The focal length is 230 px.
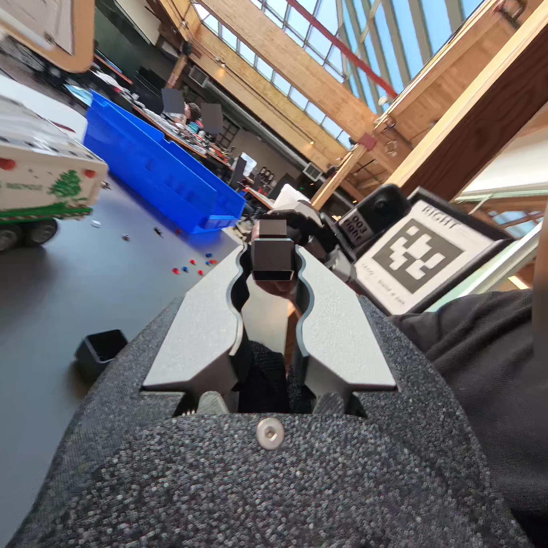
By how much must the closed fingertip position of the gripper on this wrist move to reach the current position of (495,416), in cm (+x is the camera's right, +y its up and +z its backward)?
(22.6, -16.0, -8.2)

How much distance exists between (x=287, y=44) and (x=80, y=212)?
6210mm

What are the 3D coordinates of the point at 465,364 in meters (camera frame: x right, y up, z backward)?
(0.249, -0.118, -0.298)

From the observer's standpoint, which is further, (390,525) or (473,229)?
(473,229)

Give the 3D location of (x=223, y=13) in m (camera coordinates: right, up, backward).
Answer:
(-0.959, 4.964, -4.378)

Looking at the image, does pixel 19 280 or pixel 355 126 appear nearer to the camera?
pixel 19 280

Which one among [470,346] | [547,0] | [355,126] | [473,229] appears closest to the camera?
[470,346]

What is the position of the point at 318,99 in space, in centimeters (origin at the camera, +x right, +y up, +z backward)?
(92.7, 362.2, -477.1)

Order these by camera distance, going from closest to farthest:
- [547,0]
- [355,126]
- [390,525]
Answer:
[390,525] → [547,0] → [355,126]

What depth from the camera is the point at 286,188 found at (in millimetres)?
3757

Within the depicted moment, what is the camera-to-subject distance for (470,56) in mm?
2638

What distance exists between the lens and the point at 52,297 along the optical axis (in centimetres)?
17.6

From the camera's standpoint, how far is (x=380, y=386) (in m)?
0.063

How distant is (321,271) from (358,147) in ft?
18.865

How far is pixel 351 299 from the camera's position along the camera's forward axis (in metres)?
0.094

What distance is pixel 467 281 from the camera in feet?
6.629

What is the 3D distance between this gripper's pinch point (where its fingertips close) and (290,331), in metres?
0.787

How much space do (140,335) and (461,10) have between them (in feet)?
17.900

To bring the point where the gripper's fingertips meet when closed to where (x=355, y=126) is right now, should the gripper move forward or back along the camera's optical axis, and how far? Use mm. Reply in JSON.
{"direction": "forward", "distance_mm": 4685}

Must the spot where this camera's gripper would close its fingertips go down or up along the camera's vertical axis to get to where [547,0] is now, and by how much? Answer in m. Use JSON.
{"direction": "up", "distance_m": 0.786}

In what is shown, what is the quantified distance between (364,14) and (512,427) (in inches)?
297.14

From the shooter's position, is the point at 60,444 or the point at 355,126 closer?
the point at 60,444

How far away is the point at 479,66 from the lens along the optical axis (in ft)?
8.727

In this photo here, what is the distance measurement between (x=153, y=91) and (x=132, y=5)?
3.617 meters

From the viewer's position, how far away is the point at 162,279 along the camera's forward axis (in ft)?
0.933

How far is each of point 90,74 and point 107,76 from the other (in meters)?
0.164

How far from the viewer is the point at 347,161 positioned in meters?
4.896
